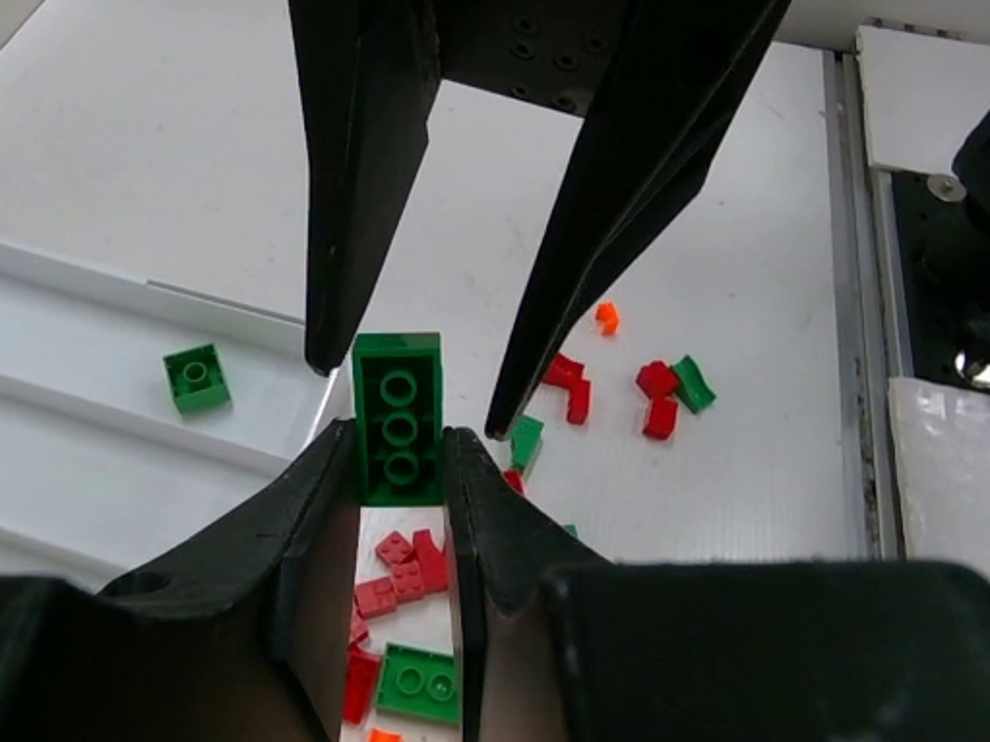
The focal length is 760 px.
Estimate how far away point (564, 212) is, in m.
0.13
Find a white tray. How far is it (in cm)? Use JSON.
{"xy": [2, 432], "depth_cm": 44.5}
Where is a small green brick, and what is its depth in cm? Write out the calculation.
Location: (196, 376)
Edge pixels: (188, 351), (205, 409)
Span in pixels = √((205 - 188)² + (409 - 351)²) = 60 px
Real span ≈ 3.7 cm
Depth = focal length · real span / span in pixels = 760 · 3.7 / 60 = 46.9 cm
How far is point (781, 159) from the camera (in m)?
0.61
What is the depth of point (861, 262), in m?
0.55
